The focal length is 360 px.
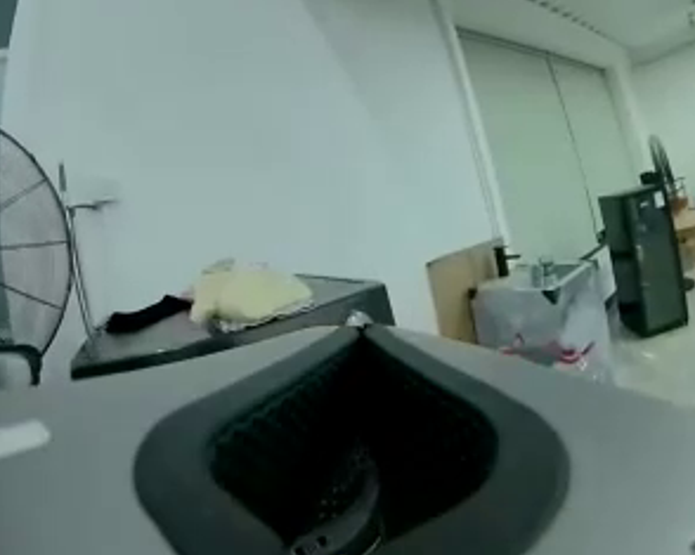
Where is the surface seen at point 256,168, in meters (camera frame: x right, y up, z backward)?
(-0.367, 0.415, -1.353)

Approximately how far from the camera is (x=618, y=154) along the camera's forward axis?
3.641 meters

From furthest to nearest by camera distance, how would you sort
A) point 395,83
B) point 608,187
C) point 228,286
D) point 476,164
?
1. point 608,187
2. point 476,164
3. point 395,83
4. point 228,286

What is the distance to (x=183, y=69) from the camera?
1.169 m

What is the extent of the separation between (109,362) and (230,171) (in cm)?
94.9

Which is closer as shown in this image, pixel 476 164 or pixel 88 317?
pixel 88 317

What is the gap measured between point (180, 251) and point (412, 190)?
1.116m

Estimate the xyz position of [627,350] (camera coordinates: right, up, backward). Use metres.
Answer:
(1.792, -0.599, -2.062)

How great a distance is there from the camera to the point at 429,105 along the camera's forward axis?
1812mm

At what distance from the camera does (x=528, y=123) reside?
2577 mm

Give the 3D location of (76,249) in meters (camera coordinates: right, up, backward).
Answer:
(-0.900, 0.038, -1.066)

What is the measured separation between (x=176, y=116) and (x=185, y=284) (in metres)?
0.621

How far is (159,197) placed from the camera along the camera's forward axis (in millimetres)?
1187

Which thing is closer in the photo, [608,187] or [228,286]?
[228,286]

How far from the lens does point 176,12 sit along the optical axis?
3.665ft

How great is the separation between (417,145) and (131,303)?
149.1 centimetres

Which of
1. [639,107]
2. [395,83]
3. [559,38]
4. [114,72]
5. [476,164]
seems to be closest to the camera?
[114,72]

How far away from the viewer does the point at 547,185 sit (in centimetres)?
268.1

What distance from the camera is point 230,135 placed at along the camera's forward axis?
4.229 ft

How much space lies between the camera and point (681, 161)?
3622 mm

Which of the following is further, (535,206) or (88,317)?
(535,206)

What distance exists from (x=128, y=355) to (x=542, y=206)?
2.903 meters

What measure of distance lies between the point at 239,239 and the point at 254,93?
2.002 feet
